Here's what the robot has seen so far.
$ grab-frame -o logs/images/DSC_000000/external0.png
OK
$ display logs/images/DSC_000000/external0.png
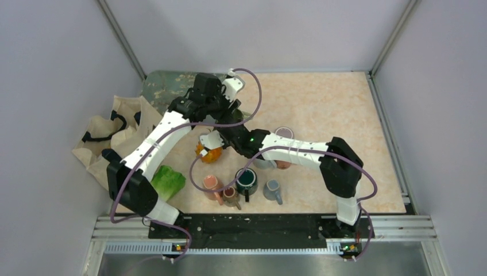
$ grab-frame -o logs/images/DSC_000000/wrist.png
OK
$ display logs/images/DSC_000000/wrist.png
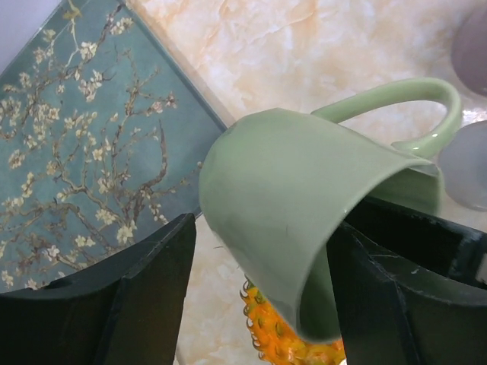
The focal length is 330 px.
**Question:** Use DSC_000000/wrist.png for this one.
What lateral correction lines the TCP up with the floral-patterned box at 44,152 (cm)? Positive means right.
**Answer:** -27.8

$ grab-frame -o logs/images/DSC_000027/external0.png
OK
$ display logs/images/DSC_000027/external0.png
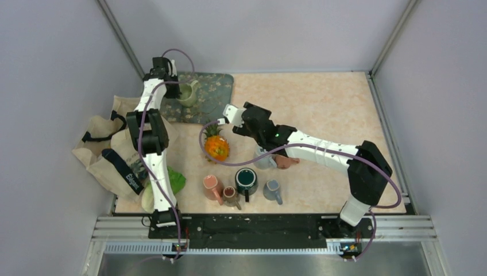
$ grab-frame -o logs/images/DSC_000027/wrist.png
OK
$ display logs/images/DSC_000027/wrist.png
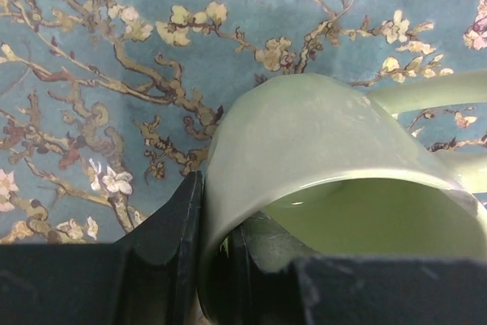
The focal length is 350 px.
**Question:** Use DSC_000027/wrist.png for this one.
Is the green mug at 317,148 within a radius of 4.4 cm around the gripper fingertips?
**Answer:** No

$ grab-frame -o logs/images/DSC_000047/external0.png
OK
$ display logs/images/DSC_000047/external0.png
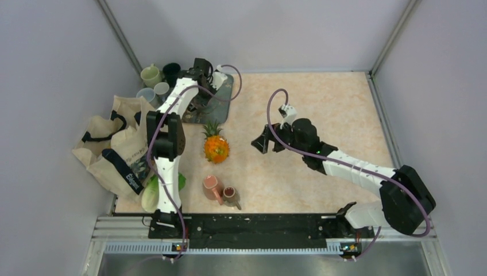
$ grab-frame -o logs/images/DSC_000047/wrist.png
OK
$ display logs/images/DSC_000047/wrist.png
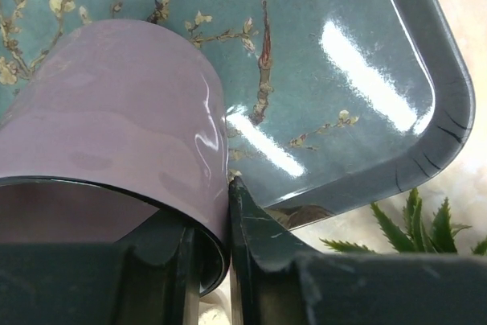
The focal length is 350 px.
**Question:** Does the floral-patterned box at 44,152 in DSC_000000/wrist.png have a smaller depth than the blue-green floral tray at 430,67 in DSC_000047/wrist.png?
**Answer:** No

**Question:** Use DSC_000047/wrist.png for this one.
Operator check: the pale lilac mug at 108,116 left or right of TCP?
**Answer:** left

